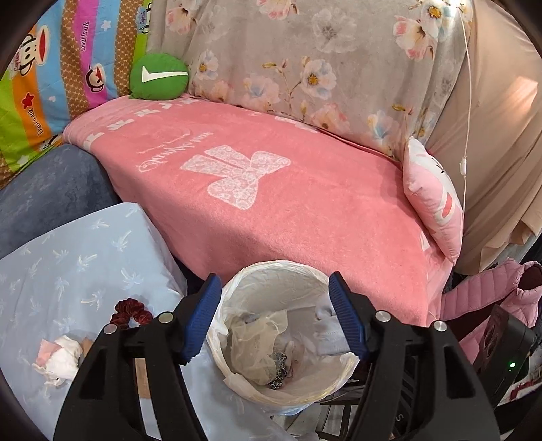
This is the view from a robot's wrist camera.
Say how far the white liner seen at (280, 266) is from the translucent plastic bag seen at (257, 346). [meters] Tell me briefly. I get 0.182 metres.
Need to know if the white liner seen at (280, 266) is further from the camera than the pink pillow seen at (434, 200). no
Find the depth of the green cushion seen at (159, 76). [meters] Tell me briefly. It's 0.770 metres away.
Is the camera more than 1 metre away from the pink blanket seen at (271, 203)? no
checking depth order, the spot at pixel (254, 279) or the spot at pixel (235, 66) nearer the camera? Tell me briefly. The spot at pixel (254, 279) is in front.
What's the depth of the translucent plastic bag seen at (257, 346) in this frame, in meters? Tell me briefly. 0.373 metres.
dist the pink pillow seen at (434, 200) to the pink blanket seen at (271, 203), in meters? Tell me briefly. Around 0.475 metres, point to point.
